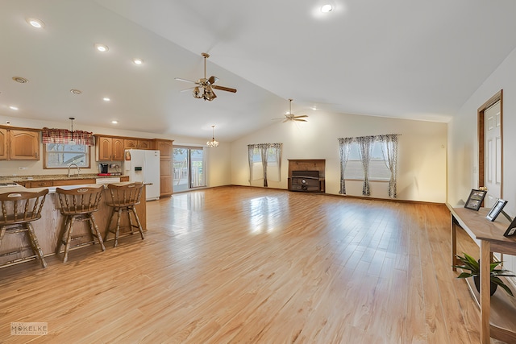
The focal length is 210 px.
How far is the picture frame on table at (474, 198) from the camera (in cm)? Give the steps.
Endpoints: (479, 189), (471, 209)
True size: about 22.7 cm
Size in the image = sqrt((479 - 471)^2 + (209 - 189)^2) = 22 px
Distance from the camera = focal length * true size / size in the image = 210 * 22.7 / 22 = 216.7 cm
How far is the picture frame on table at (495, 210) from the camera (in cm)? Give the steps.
Endpoints: (503, 199), (488, 220)
True size: about 20.9 cm
Size in the image = sqrt((503 - 488)^2 + (220 - 199)^2) = 26 px
Distance from the camera = focal length * true size / size in the image = 210 * 20.9 / 26 = 168.8 cm
